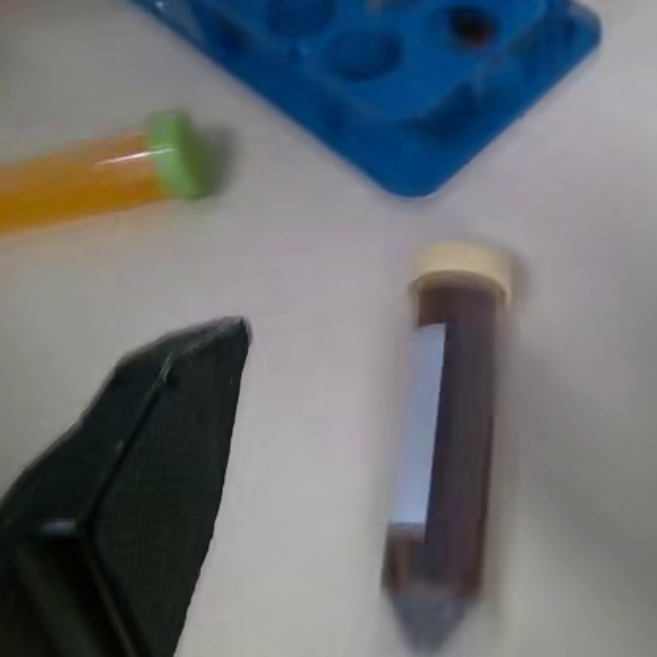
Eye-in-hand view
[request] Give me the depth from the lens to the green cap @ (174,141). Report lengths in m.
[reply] Somewhere near 0.231 m.
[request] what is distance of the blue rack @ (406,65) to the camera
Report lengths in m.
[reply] I'd estimate 0.217 m.
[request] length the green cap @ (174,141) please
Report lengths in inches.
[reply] I make the green cap @ (174,141) about 1.3 in.
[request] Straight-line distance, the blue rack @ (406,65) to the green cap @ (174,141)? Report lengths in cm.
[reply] Straight line: 9.1 cm.
